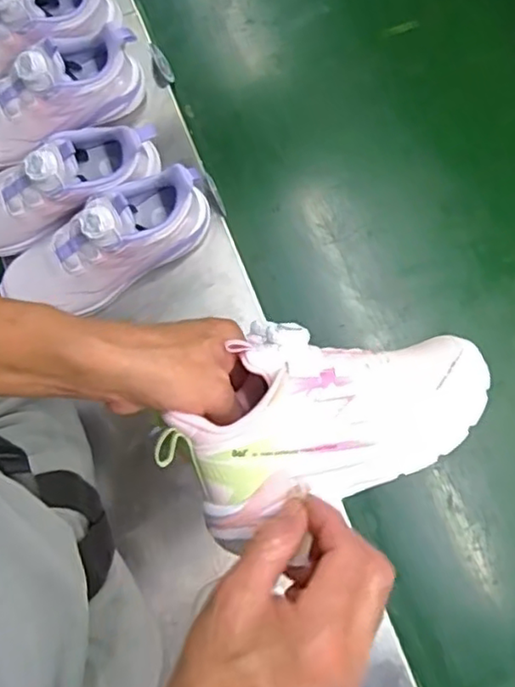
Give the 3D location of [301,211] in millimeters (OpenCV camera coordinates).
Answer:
(50, -161, 677)

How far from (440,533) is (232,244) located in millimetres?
366

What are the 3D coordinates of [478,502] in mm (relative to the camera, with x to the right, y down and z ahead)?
(227, 150, 663)

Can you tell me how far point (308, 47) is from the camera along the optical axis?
0.689 metres

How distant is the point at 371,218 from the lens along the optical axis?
0.682m

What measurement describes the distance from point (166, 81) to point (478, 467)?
21.70 inches

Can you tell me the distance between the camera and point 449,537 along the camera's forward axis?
2.170 feet

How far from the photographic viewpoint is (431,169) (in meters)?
0.690

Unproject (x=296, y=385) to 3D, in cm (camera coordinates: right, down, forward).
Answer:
(2.4, 1.9, 38.2)

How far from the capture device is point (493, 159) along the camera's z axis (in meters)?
0.694

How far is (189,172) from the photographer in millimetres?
556

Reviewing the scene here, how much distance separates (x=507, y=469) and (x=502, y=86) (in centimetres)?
44.6

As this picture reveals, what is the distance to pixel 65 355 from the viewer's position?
0.364 meters

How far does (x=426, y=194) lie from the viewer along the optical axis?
0.686 m

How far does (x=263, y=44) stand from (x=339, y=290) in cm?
31.8

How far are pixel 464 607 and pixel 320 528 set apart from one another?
38.7 centimetres

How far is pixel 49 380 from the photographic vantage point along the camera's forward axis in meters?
0.381
